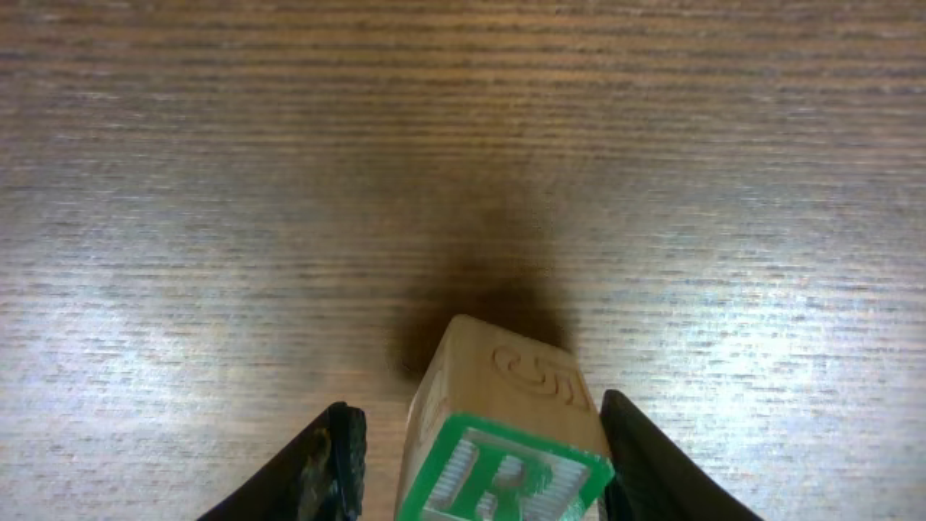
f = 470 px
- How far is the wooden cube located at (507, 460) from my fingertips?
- 2.0 cm.
